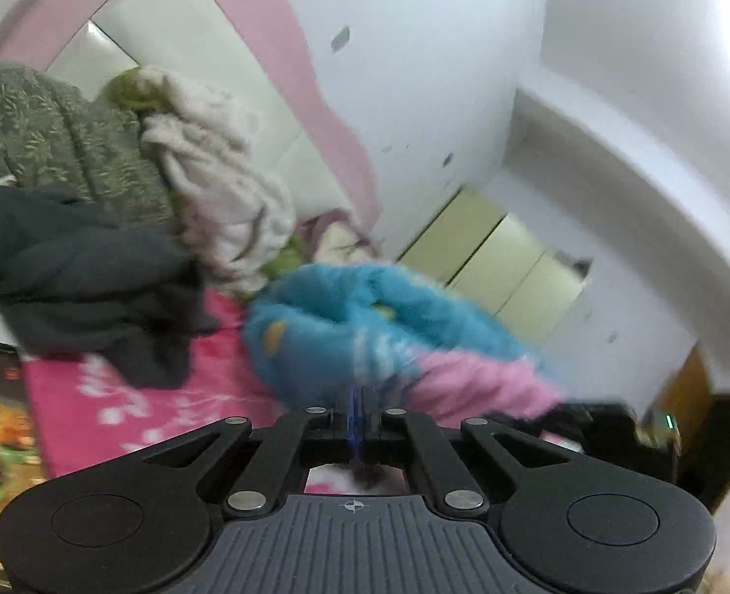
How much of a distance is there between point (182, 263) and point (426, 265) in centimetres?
206.0

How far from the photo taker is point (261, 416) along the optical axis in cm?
39.4

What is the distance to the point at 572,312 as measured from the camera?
2357mm

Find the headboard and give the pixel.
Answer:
[183,74]

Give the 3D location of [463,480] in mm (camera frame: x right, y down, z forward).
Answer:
(20, 36, 64)

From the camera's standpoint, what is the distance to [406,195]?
1.840 metres

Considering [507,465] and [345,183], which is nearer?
[507,465]

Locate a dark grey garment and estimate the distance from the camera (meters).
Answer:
(85, 280), 0.202 meters

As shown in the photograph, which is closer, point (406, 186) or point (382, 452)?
point (382, 452)

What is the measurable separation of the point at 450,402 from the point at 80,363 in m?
0.364

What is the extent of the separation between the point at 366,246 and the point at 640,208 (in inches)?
86.70

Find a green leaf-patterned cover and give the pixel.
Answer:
(36,123)

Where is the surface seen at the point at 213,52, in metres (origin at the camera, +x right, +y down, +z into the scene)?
(-0.292, -0.483, 0.559)

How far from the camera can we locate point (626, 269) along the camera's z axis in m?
2.286

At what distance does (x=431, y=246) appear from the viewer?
7.488 feet

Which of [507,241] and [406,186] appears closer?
[406,186]

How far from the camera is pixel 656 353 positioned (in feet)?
6.874

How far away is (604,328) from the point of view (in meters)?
2.267

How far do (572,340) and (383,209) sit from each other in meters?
1.671

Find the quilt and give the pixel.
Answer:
[379, 329]

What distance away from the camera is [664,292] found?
2152 millimetres
